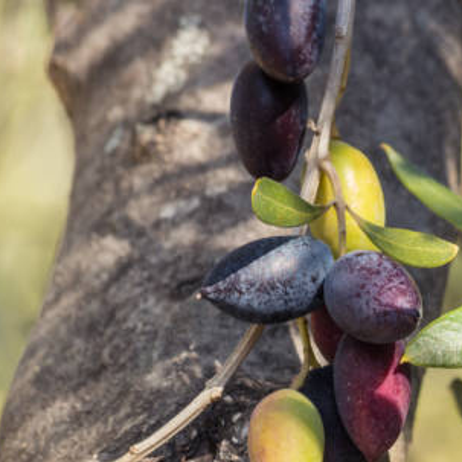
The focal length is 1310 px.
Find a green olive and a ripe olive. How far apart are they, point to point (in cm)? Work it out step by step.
Green olive: at (285, 450), depth ≈ 21.6 cm
Ripe olive: at (267, 122), depth ≈ 23.4 cm
Offset across the image ≈ 5.7 cm
Depth offset = 23.4 - 21.6 = 1.8 cm
Distance = √(offset across the image² + depth offset²) = √(5.7² + 1.8²) = 6.0 cm
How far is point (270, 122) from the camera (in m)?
0.234
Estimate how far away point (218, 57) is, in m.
0.319
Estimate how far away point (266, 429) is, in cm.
21.8
